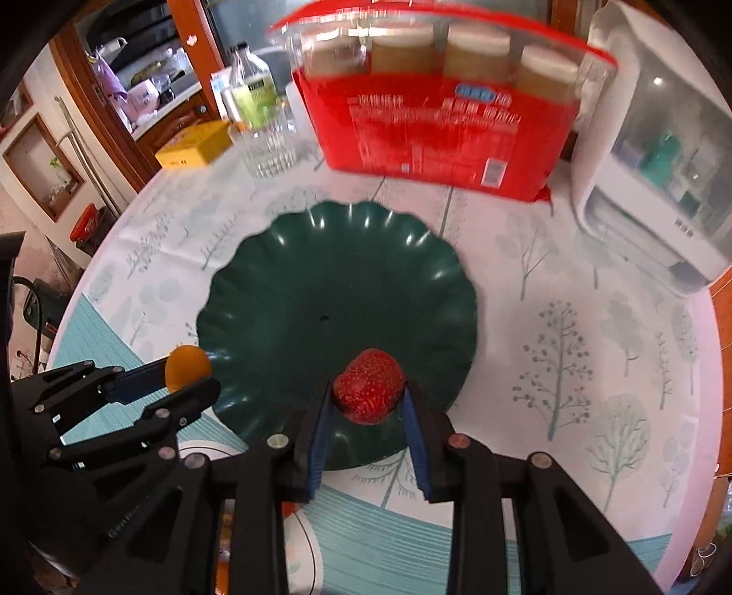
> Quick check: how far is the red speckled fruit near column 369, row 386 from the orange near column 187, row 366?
approx 10.9 centimetres
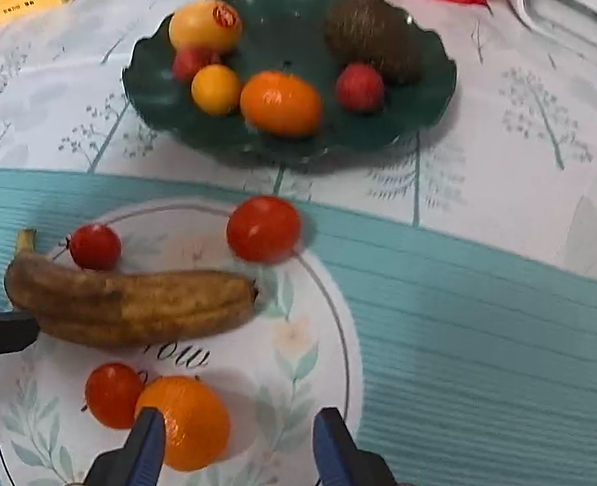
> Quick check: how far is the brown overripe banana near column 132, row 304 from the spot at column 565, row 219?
approx 26.3 centimetres
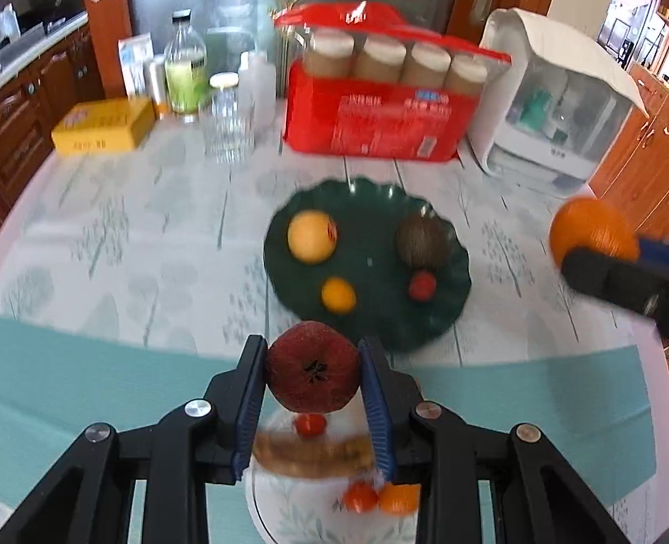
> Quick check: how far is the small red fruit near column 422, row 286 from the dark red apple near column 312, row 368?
approx 27.2 centimetres
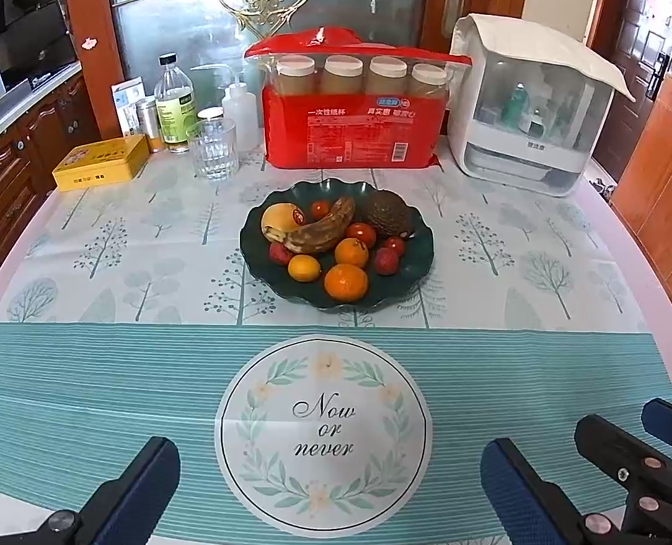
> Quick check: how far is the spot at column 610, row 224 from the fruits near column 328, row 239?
approx 58.2 centimetres
